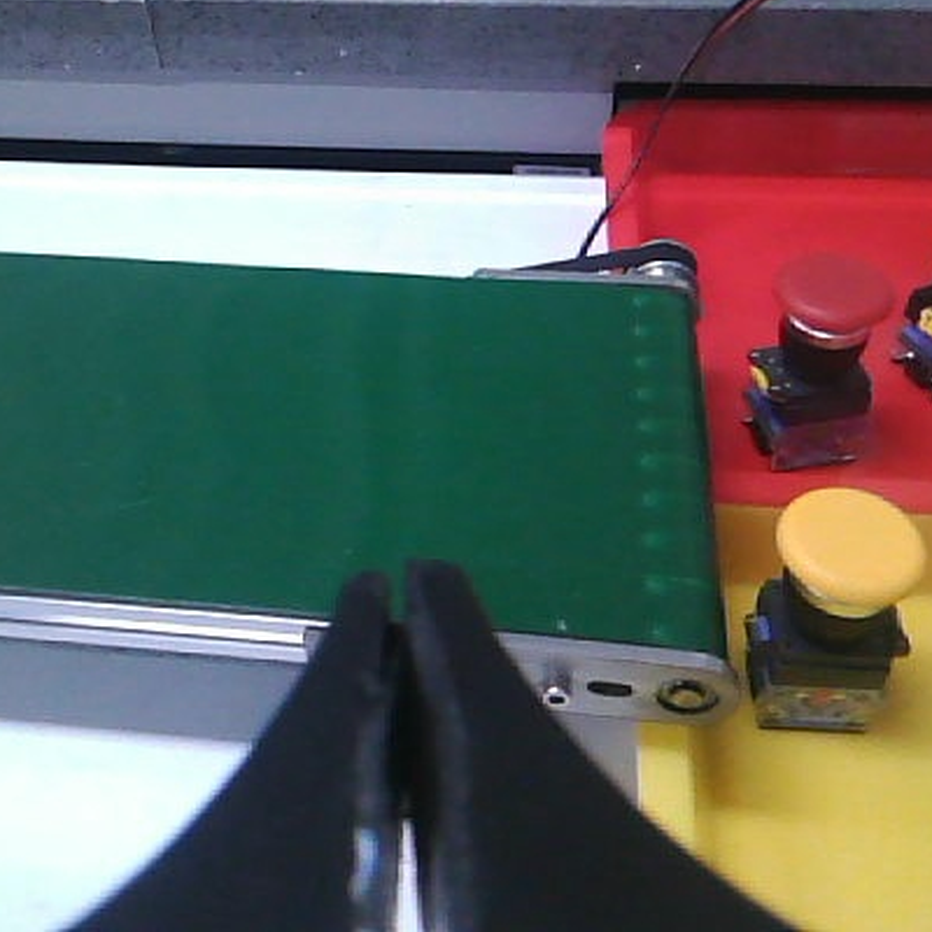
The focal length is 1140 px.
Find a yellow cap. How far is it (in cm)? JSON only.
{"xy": [851, 548], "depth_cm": 31.1}
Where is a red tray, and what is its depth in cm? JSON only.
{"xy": [758, 185], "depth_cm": 57.0}
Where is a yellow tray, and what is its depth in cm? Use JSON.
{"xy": [881, 828], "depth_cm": 33.1}
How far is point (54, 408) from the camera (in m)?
0.376
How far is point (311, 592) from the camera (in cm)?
31.9
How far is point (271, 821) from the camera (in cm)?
7.1
